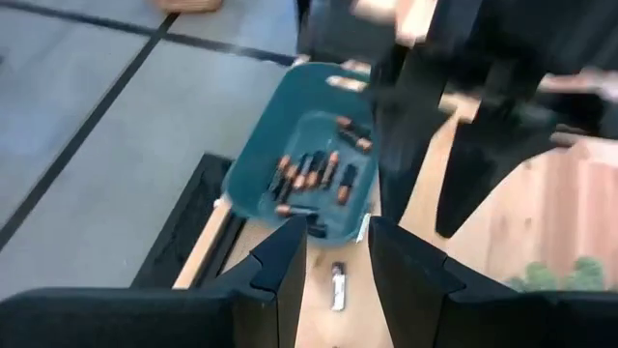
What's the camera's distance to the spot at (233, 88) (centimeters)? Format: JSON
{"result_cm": 162.9}
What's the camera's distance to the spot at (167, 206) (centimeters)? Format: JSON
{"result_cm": 134.9}
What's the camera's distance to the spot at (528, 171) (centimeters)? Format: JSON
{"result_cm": 37.9}
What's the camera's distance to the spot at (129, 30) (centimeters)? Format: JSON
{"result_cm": 192.9}
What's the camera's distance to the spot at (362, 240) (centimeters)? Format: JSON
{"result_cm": 35.7}
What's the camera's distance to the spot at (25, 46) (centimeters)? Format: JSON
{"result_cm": 195.1}
